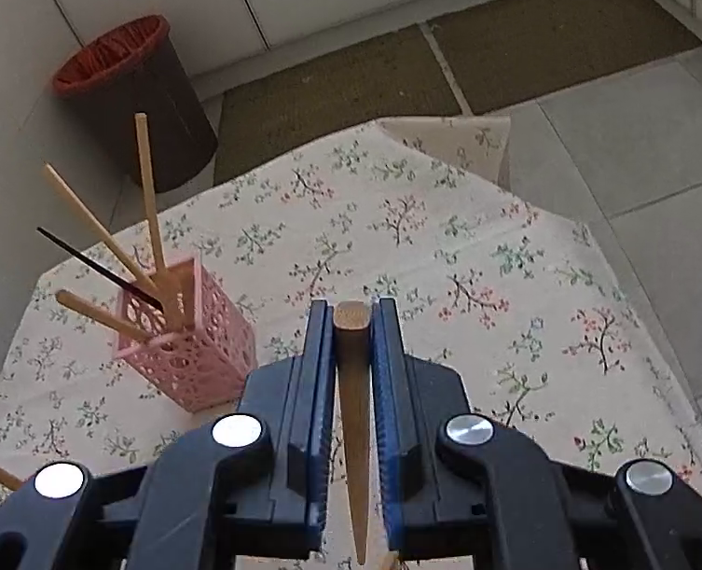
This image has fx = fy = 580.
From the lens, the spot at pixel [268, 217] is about 0.562 m away.
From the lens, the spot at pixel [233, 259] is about 0.547 m away.
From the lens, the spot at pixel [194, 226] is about 0.590 m away.
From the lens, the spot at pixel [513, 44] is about 1.062 m away.
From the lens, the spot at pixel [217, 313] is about 0.431 m away.
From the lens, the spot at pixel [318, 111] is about 1.127 m away.
